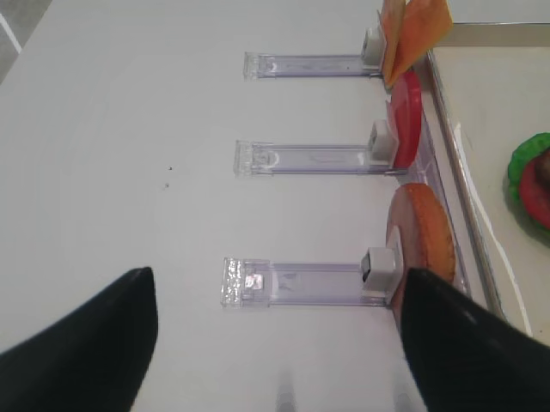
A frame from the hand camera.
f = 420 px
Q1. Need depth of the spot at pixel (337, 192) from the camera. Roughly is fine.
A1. ~15 inches

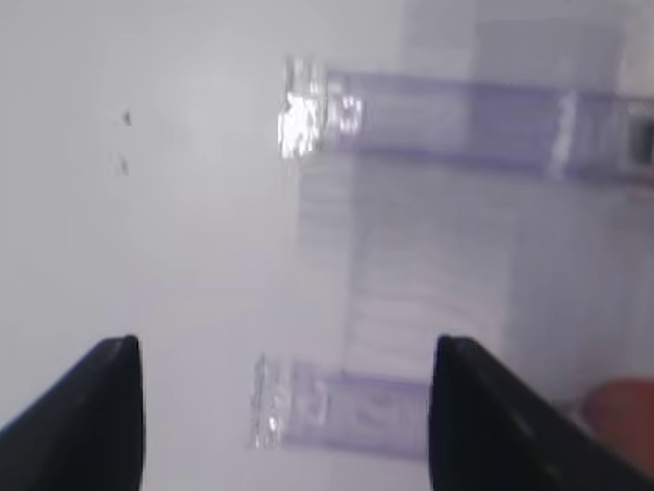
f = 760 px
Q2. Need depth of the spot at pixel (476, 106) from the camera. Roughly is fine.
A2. ~11 inches

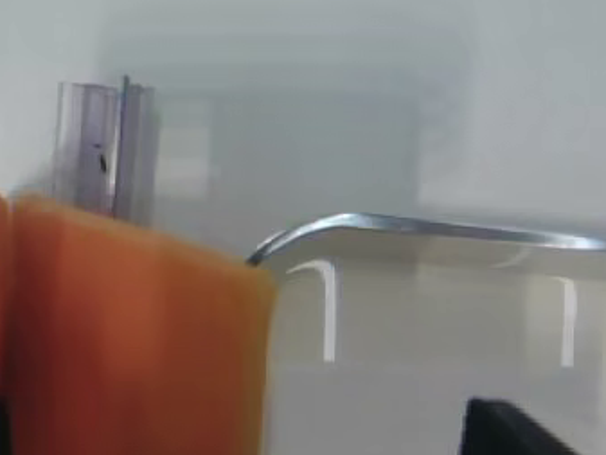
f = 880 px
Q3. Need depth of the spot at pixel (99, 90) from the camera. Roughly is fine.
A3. ~8 inches

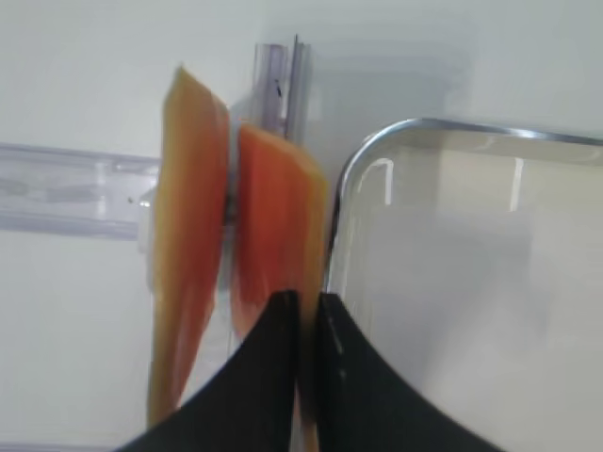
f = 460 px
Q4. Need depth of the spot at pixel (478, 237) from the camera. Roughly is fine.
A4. ~8 inches

